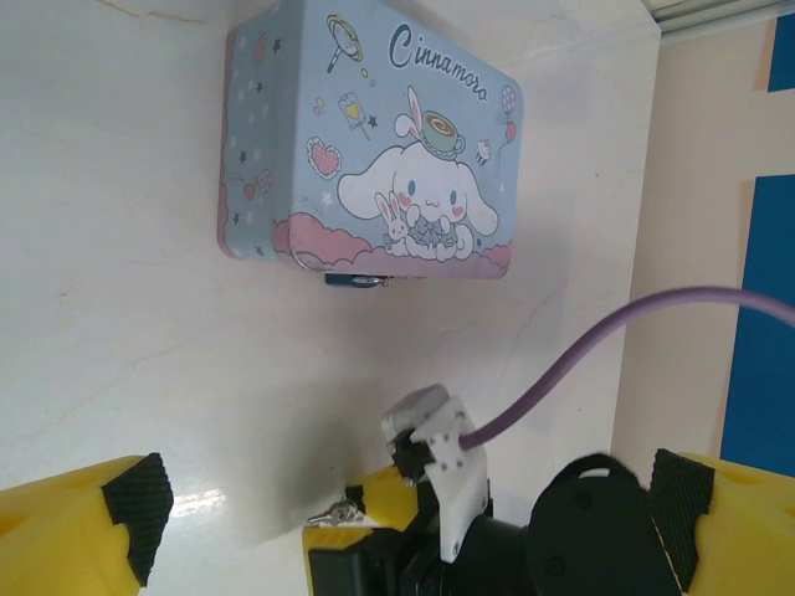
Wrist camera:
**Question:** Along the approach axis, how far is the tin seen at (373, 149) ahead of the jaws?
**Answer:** 6.8 in

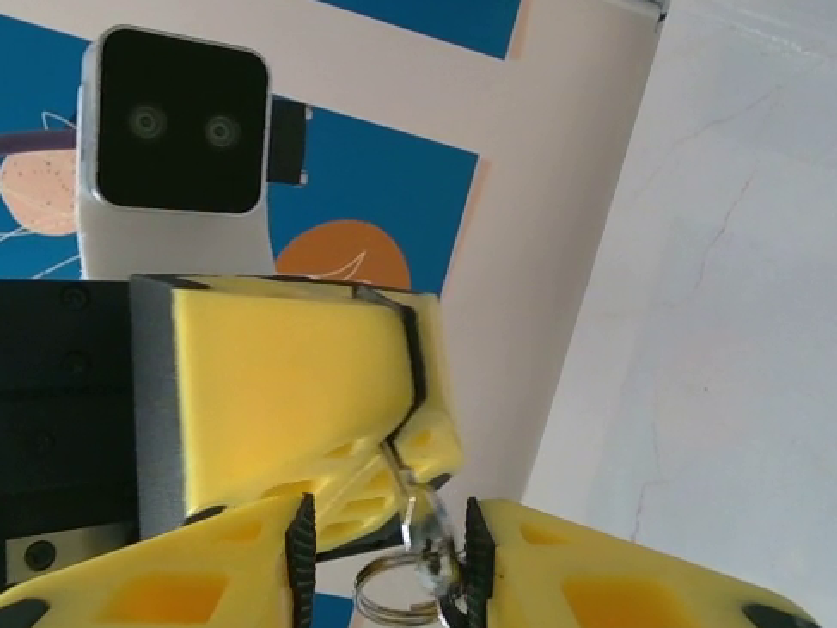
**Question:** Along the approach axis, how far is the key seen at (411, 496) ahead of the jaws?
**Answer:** 0.5 in

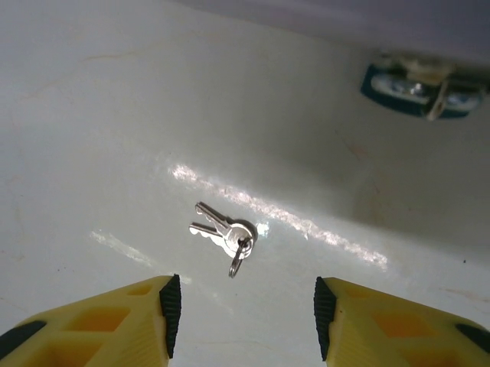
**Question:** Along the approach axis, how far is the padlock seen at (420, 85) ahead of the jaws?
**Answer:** 1.0 in

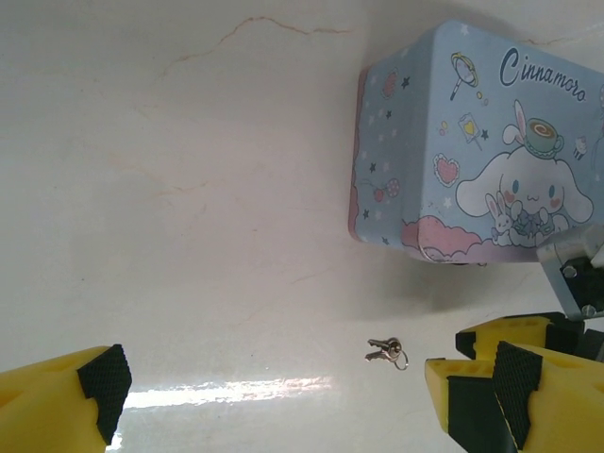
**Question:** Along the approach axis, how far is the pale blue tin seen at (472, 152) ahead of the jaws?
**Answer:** 5.3 in

